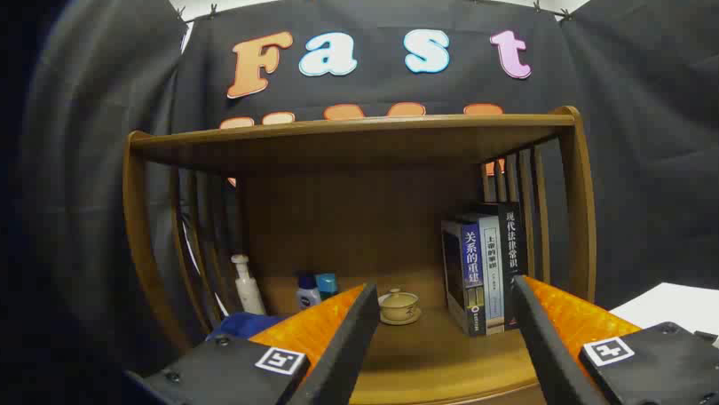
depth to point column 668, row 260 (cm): 72.3
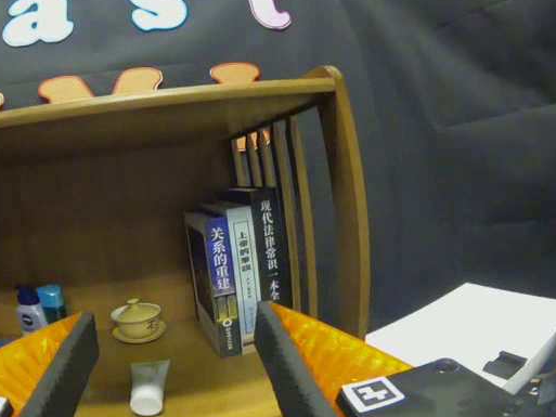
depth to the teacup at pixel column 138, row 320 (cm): 50.3
